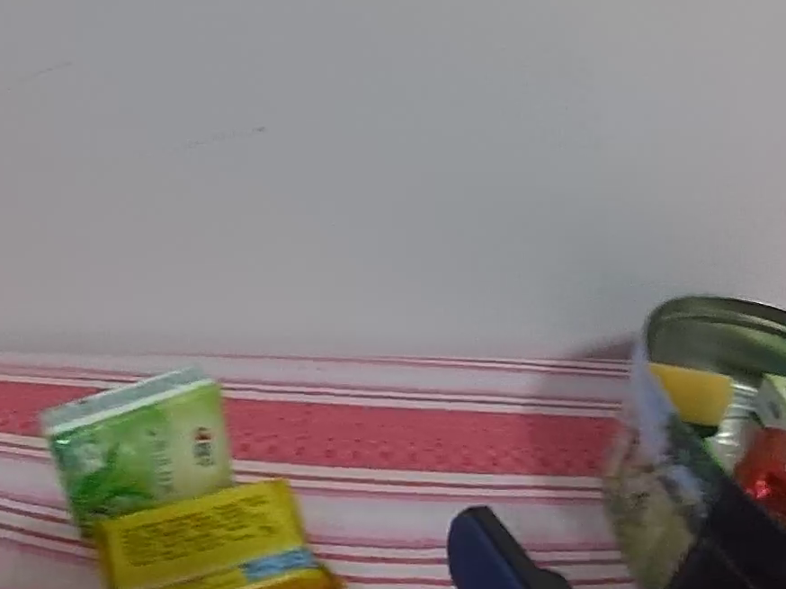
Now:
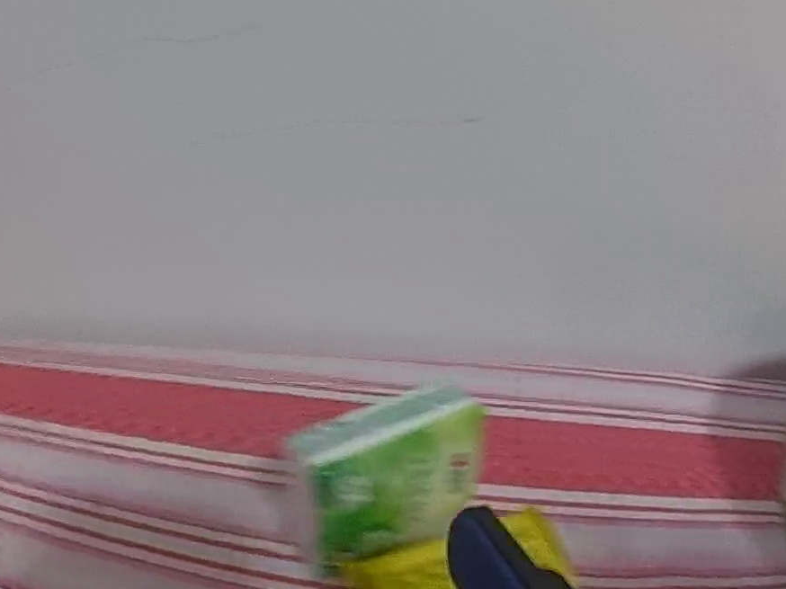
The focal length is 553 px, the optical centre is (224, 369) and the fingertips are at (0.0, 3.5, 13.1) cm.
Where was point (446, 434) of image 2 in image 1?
[178, 410]
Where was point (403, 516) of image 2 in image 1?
[153, 483]
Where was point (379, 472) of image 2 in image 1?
[112, 441]
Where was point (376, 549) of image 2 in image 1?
[124, 511]
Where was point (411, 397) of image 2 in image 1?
[155, 380]
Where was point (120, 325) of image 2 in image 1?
out of view
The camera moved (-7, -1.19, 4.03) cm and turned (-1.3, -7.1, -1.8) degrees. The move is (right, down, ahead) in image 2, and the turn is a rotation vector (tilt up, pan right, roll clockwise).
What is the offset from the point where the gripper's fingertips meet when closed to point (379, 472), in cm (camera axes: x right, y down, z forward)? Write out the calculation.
Match in image 1: (112, 441)
Lens distortion: small
Without the rotation = (112, 441) rotated by (1.3, 7.1, 1.8) degrees = (180, 425)
Shift in x = 180 - 379 = -199 px
Pixels from centre = 180 - 224 = -44 px
Depth = (focal length * move right - pixels from centre * move ahead) / shift = (553 * (-7) - (-44) * 4.03) / (-199) = (-3871 - (-177.32)) / (-199) = -3693.68 / (-199) = 18.6 cm
Right of the camera ~ 5.4 cm
Down from the camera ~ 3.6 cm
Offset = (right, down, depth) - fingertips = (5.4, 3.6, 18.6) - (0.0, 3.5, 13.1) = (5.4, 0.1, 5.5) cm
Between the fingers? no
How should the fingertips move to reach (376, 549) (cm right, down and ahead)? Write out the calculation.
Match in image 1: (124, 511)
Lens distortion: too large to triangulate
Estimated depth ~ 19.2 cm
Right of the camera ~ 5.6 cm
Down from the camera ~ 6.7 cm
Offset = (right, down, depth) - fingertips = (5.6, 6.7, 19.2) - (0.0, 3.5, 13.1) = (5.6, 3.2, 6.1) cm
Between the fingers? no
